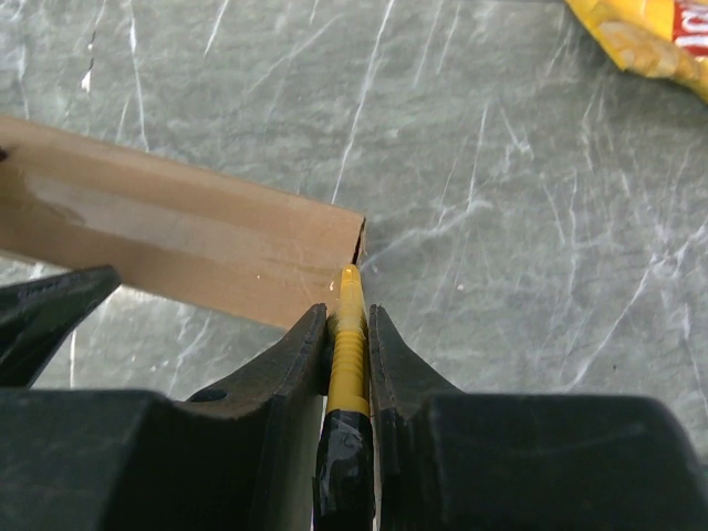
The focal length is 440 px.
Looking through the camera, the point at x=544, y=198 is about 393 millimeters away.
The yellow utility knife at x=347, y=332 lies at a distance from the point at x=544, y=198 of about 325 millimeters.
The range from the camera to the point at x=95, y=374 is 367 millimeters.
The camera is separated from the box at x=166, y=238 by 196 millimeters.
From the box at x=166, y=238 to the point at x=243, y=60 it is 263 millimeters.
